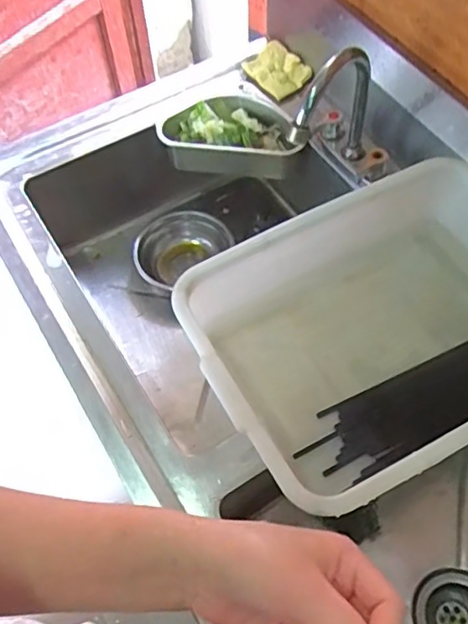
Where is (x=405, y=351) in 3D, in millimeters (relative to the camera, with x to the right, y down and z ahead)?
(202, 46, 674)

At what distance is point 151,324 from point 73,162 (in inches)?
10.63

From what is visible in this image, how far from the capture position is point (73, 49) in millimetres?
1520

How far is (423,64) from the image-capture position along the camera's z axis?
29.95 inches

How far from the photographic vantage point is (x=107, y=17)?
1.551m

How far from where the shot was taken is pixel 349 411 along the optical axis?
25.01 inches

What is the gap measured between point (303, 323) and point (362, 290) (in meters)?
0.088

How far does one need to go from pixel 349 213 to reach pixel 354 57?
0.172 m

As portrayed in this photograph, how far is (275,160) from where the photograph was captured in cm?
87.8

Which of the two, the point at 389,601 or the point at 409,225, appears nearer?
the point at 389,601

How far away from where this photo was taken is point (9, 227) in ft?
2.571

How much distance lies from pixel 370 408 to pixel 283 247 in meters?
0.206

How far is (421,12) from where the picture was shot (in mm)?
717

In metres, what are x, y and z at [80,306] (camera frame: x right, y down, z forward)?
(-0.193, -0.006, 0.729)

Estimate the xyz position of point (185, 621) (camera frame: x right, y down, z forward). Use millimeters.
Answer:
(-99, 636, 1166)

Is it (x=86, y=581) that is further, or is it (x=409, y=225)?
(x=409, y=225)

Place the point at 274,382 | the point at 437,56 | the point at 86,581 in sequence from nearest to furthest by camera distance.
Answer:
the point at 86,581 < the point at 274,382 < the point at 437,56

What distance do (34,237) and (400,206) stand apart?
0.481 metres

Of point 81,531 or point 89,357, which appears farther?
point 89,357

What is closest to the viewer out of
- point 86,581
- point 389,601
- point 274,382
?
point 389,601

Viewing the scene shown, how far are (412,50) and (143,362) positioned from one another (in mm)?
571

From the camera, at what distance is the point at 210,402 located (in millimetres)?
838

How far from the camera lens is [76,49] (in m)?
1.533
